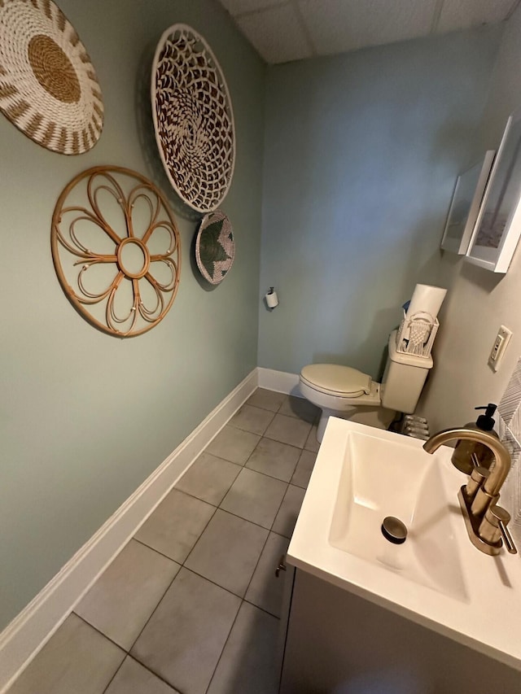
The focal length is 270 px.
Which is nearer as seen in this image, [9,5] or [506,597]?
[506,597]

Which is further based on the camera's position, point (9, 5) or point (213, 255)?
point (213, 255)

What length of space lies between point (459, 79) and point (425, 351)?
1384mm

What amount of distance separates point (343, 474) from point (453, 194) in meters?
1.67

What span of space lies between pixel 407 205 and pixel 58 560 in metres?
2.36

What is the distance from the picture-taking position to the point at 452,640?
1.44 feet

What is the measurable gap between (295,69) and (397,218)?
107cm

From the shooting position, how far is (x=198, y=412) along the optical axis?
5.46 feet

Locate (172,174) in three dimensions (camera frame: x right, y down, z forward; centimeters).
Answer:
(-34, -67, 105)

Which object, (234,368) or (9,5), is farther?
(234,368)

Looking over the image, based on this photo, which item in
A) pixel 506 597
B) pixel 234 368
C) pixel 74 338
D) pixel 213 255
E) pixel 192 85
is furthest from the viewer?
pixel 234 368

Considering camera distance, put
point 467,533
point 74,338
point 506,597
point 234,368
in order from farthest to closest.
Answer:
1. point 234,368
2. point 74,338
3. point 467,533
4. point 506,597

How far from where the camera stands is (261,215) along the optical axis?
1968mm

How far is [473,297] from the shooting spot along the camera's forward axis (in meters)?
1.11

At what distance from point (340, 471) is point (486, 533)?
11.8 inches

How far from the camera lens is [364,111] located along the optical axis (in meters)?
1.55

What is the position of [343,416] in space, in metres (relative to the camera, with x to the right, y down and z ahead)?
(0.54, 0.45, 1.74)

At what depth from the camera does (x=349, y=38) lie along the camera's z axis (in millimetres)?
1376

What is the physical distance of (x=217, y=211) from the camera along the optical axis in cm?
144

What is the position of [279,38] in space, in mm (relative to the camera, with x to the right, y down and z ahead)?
(100, -1614, 1413)

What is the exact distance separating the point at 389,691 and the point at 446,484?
0.44 meters

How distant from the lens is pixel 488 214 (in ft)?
3.29

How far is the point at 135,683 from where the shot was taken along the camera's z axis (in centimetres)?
85
